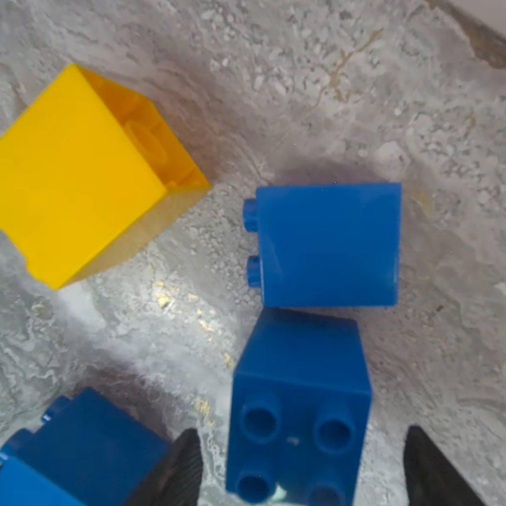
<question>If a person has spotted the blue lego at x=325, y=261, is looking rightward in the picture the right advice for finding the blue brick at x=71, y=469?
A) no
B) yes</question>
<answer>A</answer>
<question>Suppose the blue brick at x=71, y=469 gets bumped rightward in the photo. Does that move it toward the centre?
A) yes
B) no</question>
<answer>A</answer>
